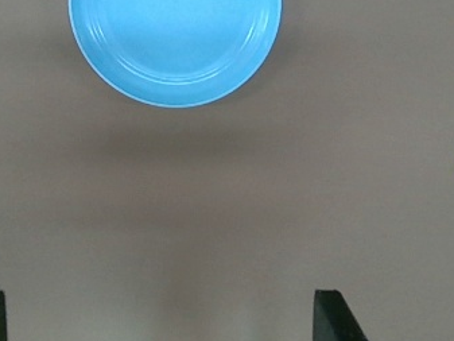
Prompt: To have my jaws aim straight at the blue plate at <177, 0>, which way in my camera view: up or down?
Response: Should be up.

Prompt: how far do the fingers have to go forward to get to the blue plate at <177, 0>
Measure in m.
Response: Roughly 0.35 m.

